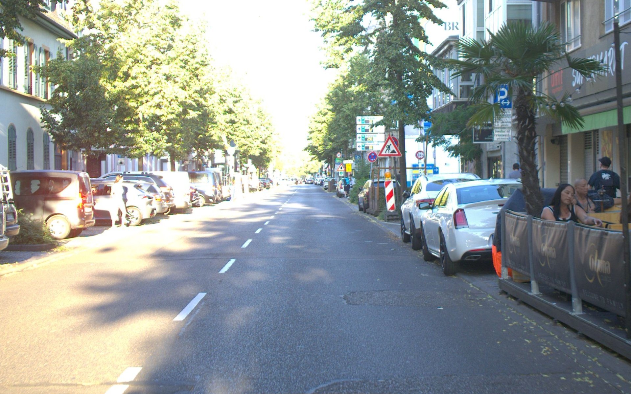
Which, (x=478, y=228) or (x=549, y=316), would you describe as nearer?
(x=549, y=316)

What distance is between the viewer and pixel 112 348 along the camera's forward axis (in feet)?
33.4

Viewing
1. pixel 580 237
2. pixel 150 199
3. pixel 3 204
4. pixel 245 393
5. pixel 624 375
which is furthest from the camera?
pixel 150 199

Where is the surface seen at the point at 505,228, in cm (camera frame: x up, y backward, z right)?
(-47, -1527, 261)

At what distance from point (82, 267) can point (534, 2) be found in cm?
2092

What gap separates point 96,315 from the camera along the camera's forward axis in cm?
1266

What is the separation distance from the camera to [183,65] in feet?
166

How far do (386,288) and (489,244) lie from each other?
233cm

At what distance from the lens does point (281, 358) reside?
9561 millimetres

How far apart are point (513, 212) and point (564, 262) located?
3.32 metres

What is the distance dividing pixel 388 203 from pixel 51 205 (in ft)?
56.4

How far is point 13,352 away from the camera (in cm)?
997

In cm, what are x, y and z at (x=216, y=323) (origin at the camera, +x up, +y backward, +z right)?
(-136, -1182, -102)

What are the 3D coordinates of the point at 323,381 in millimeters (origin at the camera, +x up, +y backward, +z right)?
(-1400, -8396, 75)

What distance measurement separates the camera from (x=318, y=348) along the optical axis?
1018cm

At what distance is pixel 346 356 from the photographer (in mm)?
9664

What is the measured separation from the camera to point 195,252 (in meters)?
23.1

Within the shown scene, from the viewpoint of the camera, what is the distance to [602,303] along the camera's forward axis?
1008 centimetres

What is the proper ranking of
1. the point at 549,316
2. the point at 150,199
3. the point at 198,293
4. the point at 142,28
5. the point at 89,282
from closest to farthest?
the point at 549,316 → the point at 198,293 → the point at 89,282 → the point at 150,199 → the point at 142,28

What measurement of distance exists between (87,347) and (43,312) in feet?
10.6

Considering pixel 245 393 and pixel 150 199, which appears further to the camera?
pixel 150 199

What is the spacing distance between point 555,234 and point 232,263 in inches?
352

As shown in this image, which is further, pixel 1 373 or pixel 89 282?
pixel 89 282
